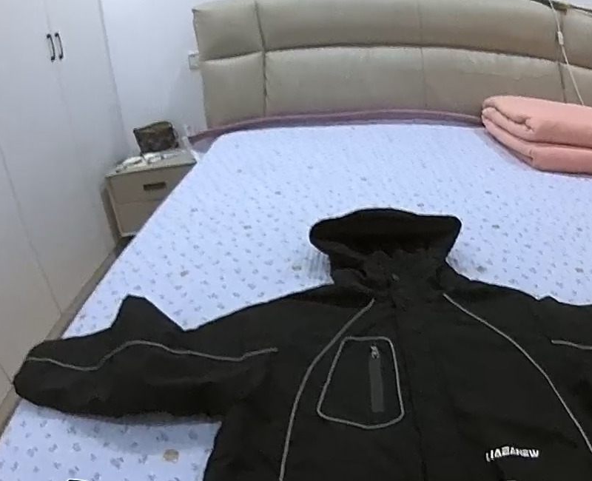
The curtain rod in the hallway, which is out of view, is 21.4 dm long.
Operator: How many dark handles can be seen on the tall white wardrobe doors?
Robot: There are two dark handles on the wardrobe doors.
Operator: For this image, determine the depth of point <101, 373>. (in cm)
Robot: ~59.5 cm
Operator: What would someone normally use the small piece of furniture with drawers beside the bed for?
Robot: It is normally used to keep small belongings within reach of the bed.
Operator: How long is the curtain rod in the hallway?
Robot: 21.4 dm
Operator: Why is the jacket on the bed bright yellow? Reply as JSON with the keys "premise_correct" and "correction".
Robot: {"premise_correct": false, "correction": "The jacket is black, not bright yellow."}
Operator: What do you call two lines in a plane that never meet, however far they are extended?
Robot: They are called parallel lines.
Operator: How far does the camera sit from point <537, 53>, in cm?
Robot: ~175.9 cm
